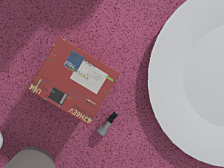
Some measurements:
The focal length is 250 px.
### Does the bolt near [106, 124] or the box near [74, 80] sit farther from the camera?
the bolt

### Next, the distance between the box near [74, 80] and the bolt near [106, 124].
3.5in

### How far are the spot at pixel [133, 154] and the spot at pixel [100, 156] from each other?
1.8in

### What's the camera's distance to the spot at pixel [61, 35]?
12.7in

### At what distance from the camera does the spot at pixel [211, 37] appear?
14.1in

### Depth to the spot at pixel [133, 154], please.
13.8in

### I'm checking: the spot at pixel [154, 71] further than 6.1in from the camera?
yes

